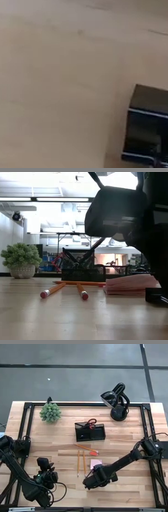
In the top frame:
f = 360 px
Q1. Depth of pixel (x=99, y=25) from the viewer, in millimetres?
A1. Approximately 95 mm.

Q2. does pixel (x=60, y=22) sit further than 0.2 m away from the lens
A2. no

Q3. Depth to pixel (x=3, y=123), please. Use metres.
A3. Depth: 0.112 m.

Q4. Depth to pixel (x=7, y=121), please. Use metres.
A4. The camera is 0.111 m from pixel (x=7, y=121).

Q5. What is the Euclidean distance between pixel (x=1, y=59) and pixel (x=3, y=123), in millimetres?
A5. Just about 19 mm.

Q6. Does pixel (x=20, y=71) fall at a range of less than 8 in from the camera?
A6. yes

